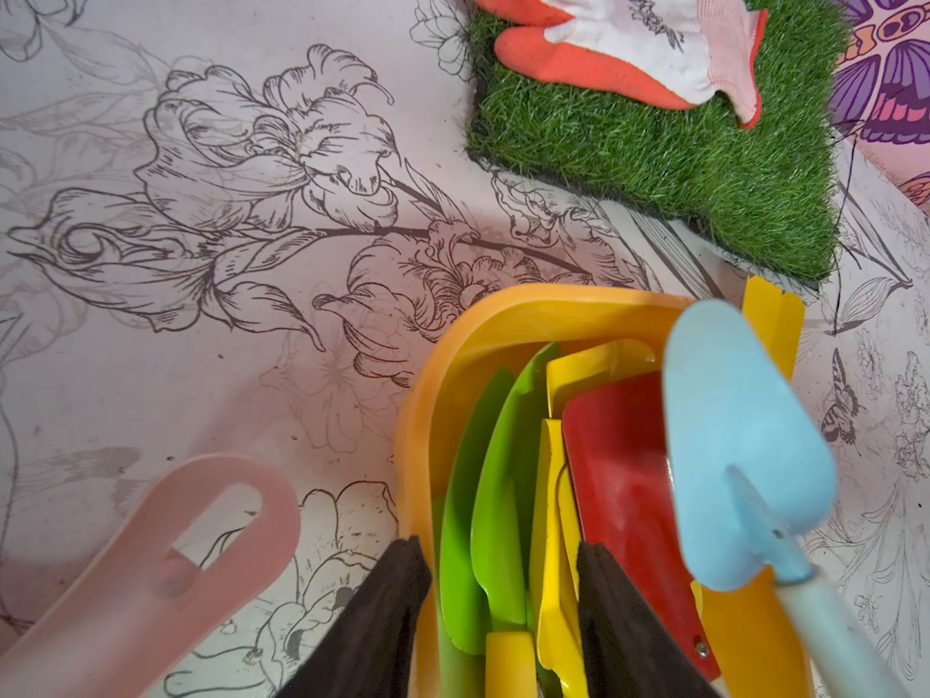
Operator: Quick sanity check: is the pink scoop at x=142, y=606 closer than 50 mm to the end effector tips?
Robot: no
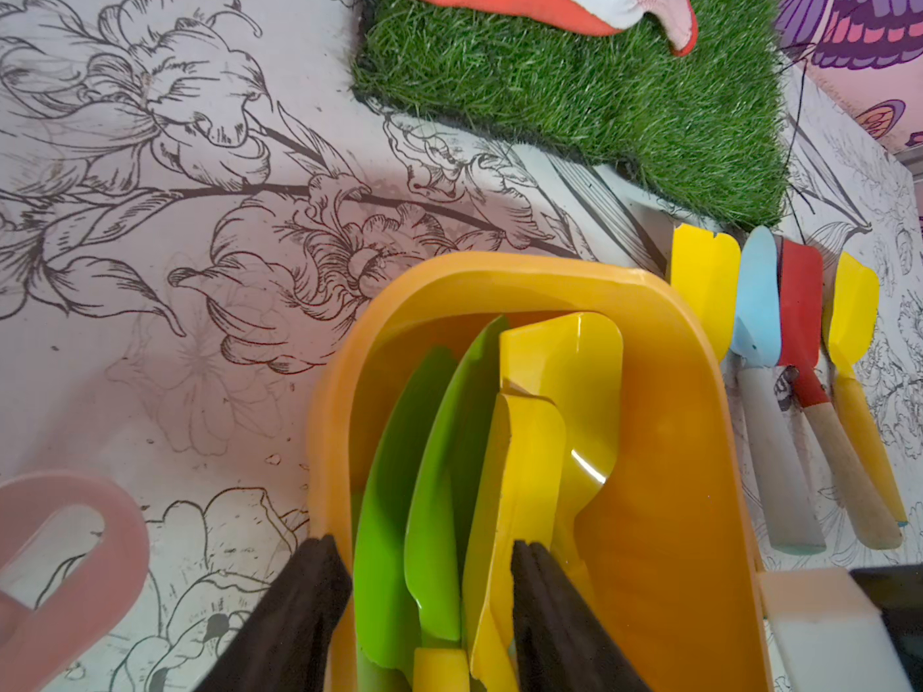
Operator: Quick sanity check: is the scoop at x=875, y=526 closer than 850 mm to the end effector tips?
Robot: yes
